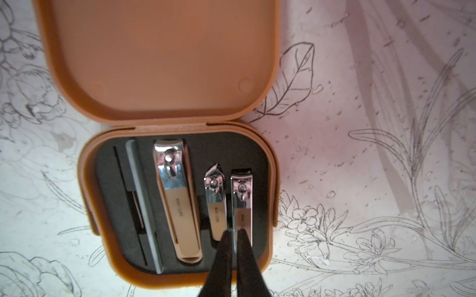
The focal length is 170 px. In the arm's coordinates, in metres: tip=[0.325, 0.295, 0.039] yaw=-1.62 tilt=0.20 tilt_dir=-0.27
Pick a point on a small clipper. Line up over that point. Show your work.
Small clipper: at (242, 206)
Spot straight below the gripper: (234, 227)
Error right in the picture ≈ 0.004 m
Error up in the picture ≈ 0.015 m
Picture right, in the arm's axes = (cos(yaw), sin(yaw)) = (cos(-1.62), sin(-1.62)) = (-0.049, -0.999)
Picture up, in the arm's axes = (-sin(yaw), cos(yaw)) = (0.999, -0.049)
Move = error right × picture right + error up × picture up = 0.004 × (-0.049, -0.999) + 0.015 × (0.999, -0.049) = (0.015, -0.005) m
Goal = tip + move = (0.325, 0.295) + (0.015, -0.005) = (0.340, 0.290) m
Length of the move = √(0.015² + (-0.005)²) = 0.016 m
Lined up before the move (within 0.02 m)? 0.016 < 0.02, so yes
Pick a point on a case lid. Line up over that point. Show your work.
Case lid: at (154, 51)
Spot straight below the gripper: (234, 227)
Error right in the picture ≈ -0.042 m
Error up in the picture ≈ 0.095 m
Picture right, in the arm's axes = (cos(yaw), sin(yaw)) = (cos(-1.62), sin(-1.62)) = (-0.049, -0.999)
Picture up, in the arm's axes = (-sin(yaw), cos(yaw)) = (0.999, -0.049)
Move = error right × picture right + error up × picture up = -0.042 × (-0.049, -0.999) + 0.095 × (0.999, -0.049) = (0.097, 0.037) m
Goal = tip + move = (0.325, 0.295) + (0.097, 0.037) = (0.422, 0.332) m
Length of the move = √(0.097² + 0.037²) = 0.104 m
Lined up before the move (within 0.02 m)? 0.104 ≥ 0.02, so no
